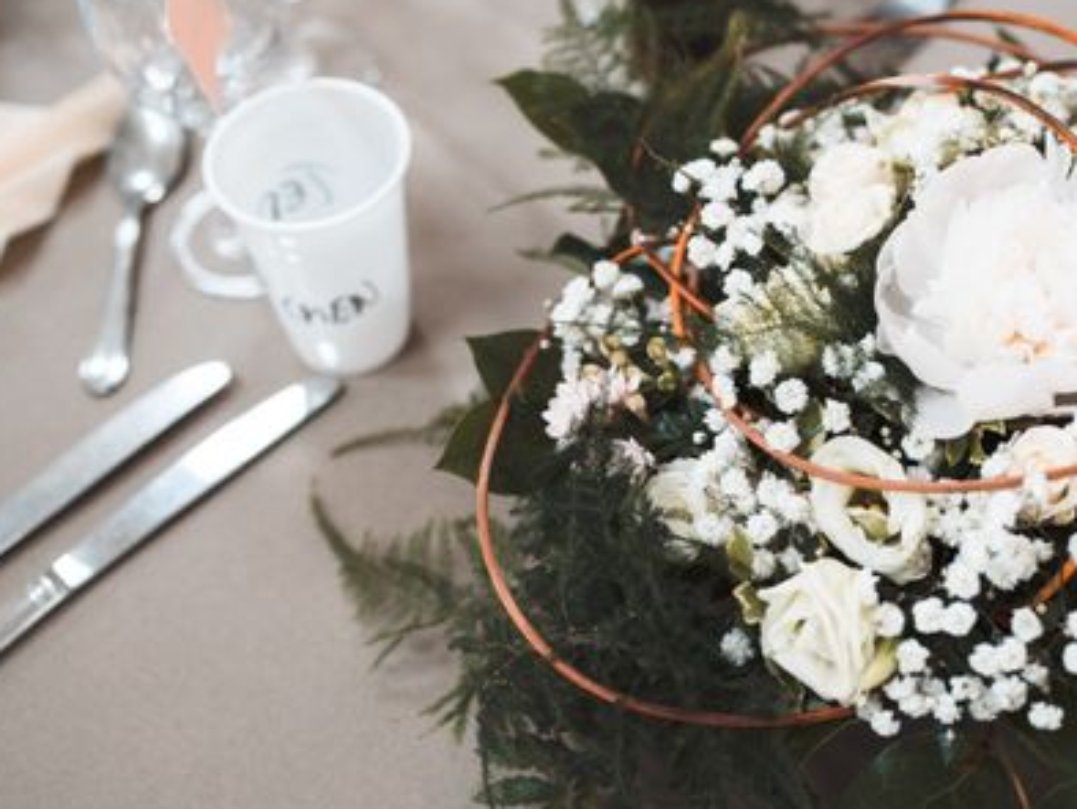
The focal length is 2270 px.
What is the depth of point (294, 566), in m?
0.756
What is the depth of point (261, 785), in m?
0.714
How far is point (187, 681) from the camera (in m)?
0.734
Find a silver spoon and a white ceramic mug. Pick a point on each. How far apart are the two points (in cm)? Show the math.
Silver spoon: at (138, 193), depth ≈ 83.7 cm
White ceramic mug: at (313, 218), depth ≈ 76.9 cm
Difference across the image ≈ 7.7 cm
Depth difference = 83.7 - 76.9 = 6.8 cm
Total distance = sqrt(difference across the image^2 + depth difference^2) = sqrt(7.7^2 + 6.8^2) = 10.3 cm
